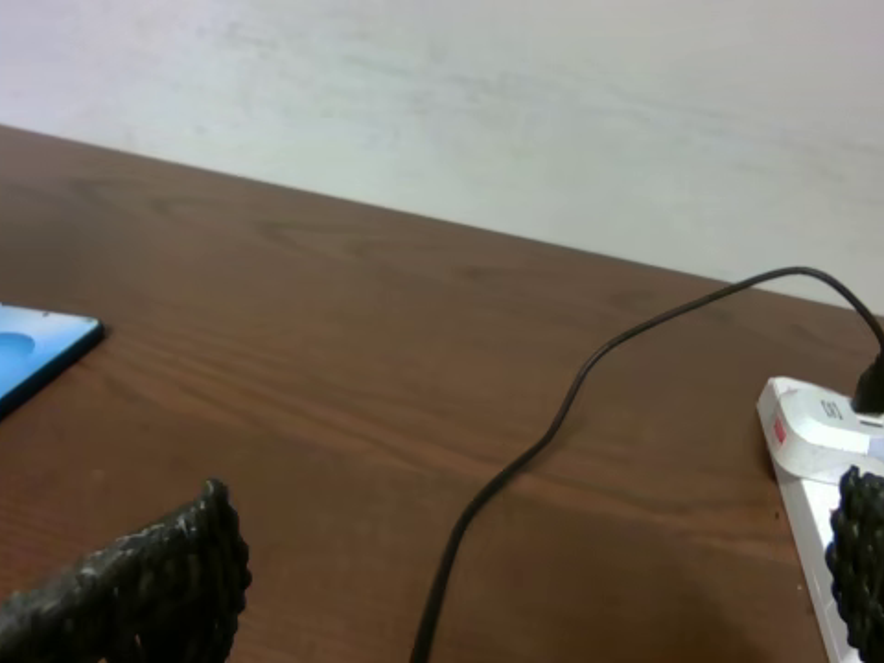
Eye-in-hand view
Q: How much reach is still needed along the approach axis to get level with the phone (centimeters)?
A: 24.3 cm.
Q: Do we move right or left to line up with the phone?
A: Left.
